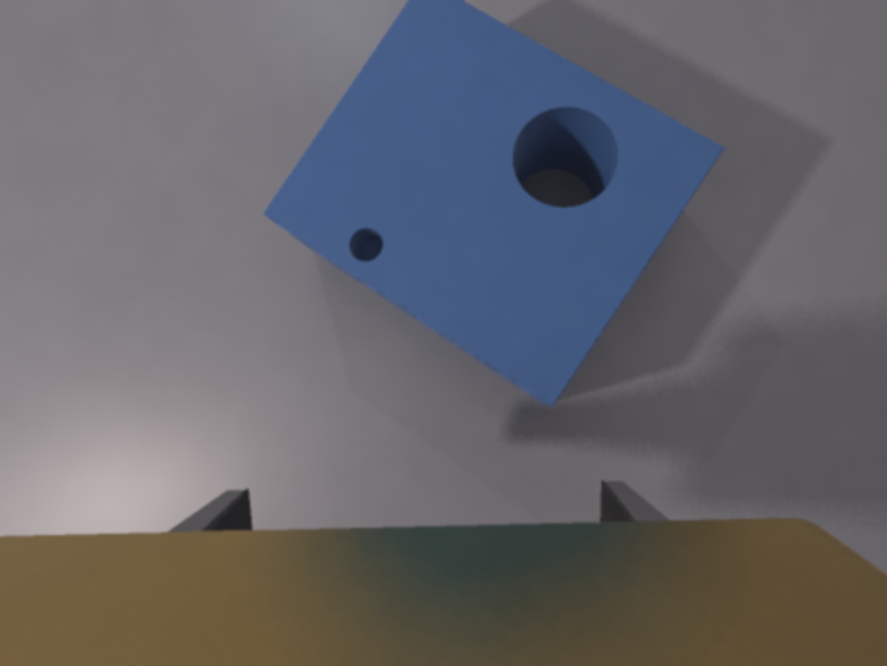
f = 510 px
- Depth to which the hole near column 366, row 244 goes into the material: 0.013 m
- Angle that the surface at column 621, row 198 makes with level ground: 0°
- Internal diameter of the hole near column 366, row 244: 0.013 m
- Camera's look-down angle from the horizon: 80°
